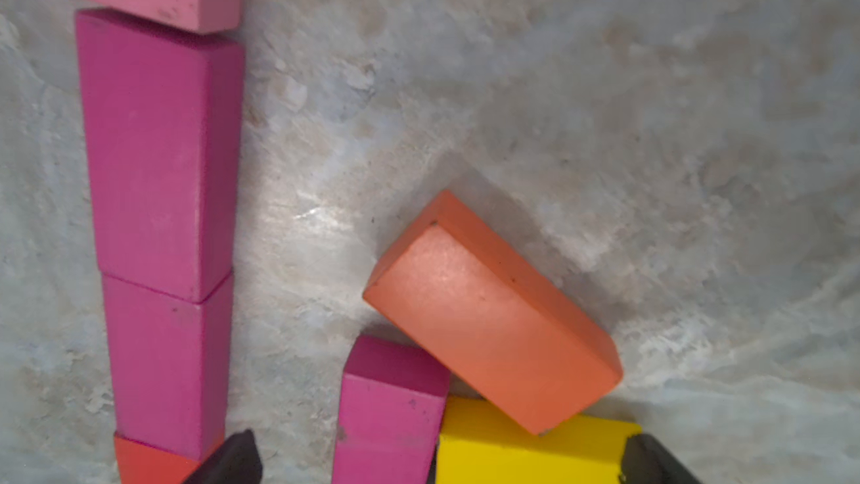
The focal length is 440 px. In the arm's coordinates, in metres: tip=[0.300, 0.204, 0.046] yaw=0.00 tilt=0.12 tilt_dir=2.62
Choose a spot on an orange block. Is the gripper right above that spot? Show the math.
Orange block: at (493, 317)
Where the gripper would land: (460, 382)
Gap right in the picture ≈ 0.007 m
Gap up in the picture ≈ 0.020 m
Picture right, in the arm's axes = (cos(yaw), sin(yaw)) = (cos(0.00), sin(0.00)) = (1.000, 0.000)
Picture up, in the arm's axes = (-sin(yaw), cos(yaw)) = (0.000, 1.000)
Move = gap right * picture right + gap up * picture up = 0.007 * (1.000, 0.000) + 0.020 * (0.000, 1.000) = (0.007, 0.020) m
New position = tip + move = (0.300, 0.204) + (0.007, 0.020) = (0.307, 0.224) m
Length of the move = sqrt(0.007^2 + 0.020^2) = 0.021 m
Lined up (within 0.02 m)? 0.021 >= 0.02, so no
